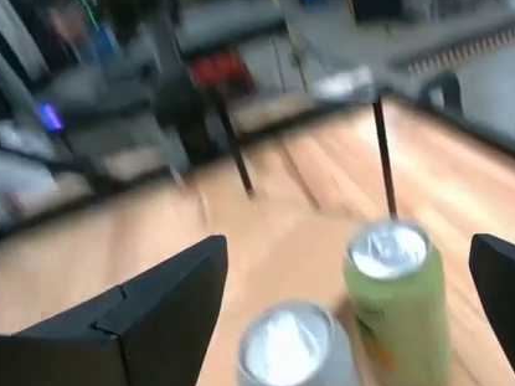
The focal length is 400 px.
In image space, the end effector points at the pale green can near 394,289 after moving down.
With respect to the gripper tips, the lateral displacement of the pale green can near 394,289 is 3.5 cm right.
With respect to the gripper tips, the lateral displacement of the silver-topped can near 283,350 is 2.8 cm left.
